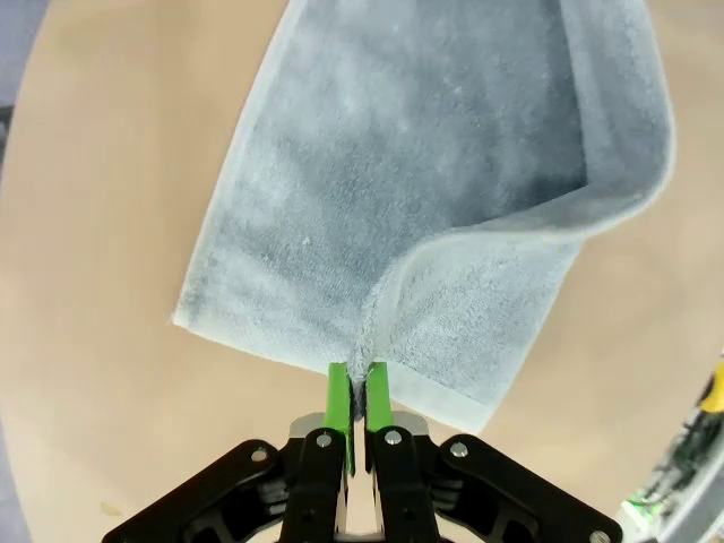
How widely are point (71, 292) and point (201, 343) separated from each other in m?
0.086

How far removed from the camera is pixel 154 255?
19.8cm

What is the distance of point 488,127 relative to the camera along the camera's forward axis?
19.9 centimetres

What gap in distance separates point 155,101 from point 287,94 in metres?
0.068

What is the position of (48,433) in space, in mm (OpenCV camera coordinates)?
(-230, 115, 224)

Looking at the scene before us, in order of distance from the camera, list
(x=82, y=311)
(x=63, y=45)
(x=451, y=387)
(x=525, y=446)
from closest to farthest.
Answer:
(x=63, y=45)
(x=82, y=311)
(x=451, y=387)
(x=525, y=446)

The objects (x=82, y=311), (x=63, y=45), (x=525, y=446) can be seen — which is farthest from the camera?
(x=525, y=446)

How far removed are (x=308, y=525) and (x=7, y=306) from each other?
250mm

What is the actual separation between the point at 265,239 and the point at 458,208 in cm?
10.2

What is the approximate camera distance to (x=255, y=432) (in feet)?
0.784

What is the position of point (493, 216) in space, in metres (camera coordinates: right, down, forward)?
(0.072, -0.033, 0.214)

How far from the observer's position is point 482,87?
0.192m

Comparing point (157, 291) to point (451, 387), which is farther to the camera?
point (451, 387)

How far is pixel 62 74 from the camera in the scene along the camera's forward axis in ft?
0.528

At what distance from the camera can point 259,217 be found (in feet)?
0.657

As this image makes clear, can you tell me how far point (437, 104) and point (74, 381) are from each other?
0.895ft

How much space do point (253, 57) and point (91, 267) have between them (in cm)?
14.3

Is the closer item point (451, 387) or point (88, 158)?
point (88, 158)

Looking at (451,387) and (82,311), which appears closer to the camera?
(82,311)

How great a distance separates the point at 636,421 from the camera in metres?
0.289

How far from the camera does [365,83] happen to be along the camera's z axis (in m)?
0.186

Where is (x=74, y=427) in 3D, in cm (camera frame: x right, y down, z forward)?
(-20.0, 10.4, 22.4)

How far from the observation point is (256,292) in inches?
8.33
